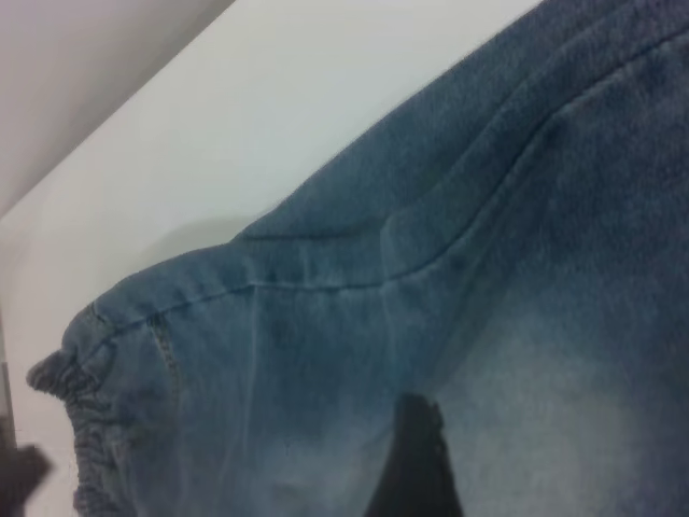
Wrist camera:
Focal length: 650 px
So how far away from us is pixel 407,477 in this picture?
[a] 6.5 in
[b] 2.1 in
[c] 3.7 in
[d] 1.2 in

[c]

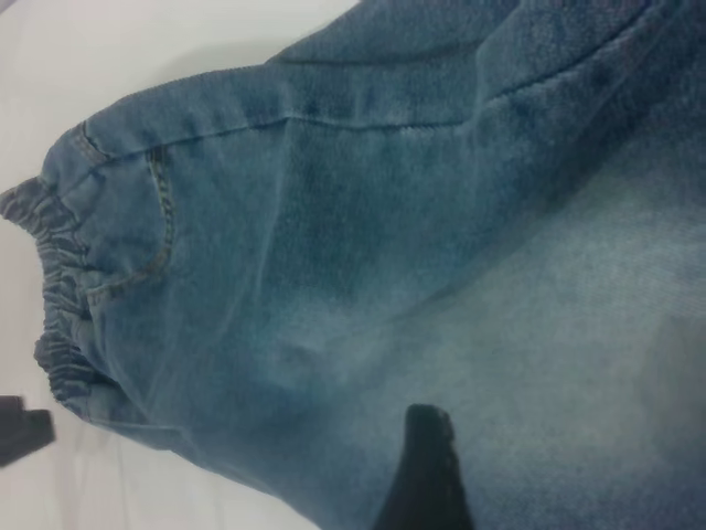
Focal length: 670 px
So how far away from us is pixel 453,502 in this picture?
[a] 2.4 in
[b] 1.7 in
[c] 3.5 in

[c]

